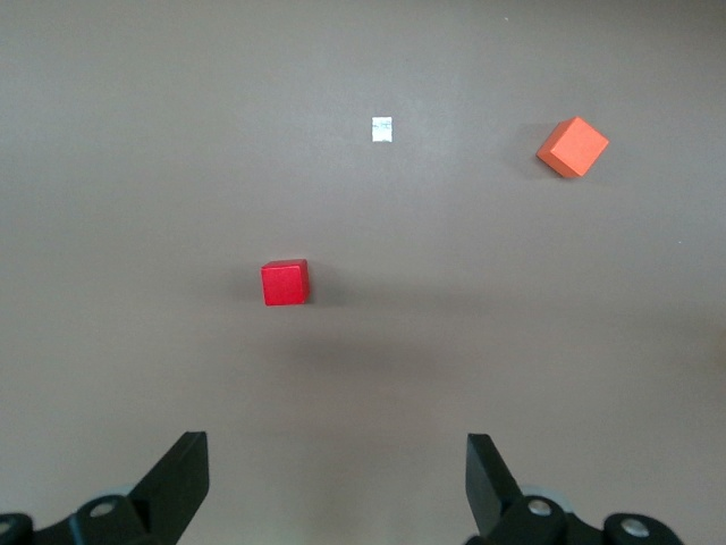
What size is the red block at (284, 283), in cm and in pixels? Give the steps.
Real size ≈ 5.6 cm
Opposite edges: (262, 285), (307, 281)
Size in pixels = √((307 − 262)² + (285 − 281)²) = 45 px
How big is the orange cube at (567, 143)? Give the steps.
Real size ≈ 5.8 cm
Opposite edges: (553, 132), (592, 163)
Size in pixels = √((592 − 553)² + (163 − 132)²) = 50 px
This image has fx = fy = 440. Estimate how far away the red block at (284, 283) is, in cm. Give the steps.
Distance = focal length × real size / size in pixels = 440 × 5.6 / 45 = 54.8 cm
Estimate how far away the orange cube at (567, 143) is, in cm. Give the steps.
Distance = focal length × real size / size in pixels = 440 × 5.8 / 50 = 51.0 cm
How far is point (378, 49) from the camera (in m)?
0.527
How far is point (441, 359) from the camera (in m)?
0.601
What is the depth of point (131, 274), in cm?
58.7
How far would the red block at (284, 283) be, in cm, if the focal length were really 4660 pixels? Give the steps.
Distance = focal length × real size / size in pixels = 4660 × 5.6 / 45 = 579.9 cm
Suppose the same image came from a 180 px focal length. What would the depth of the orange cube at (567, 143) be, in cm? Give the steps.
Distance = focal length × real size / size in pixels = 180 × 5.8 / 50 = 20.9 cm
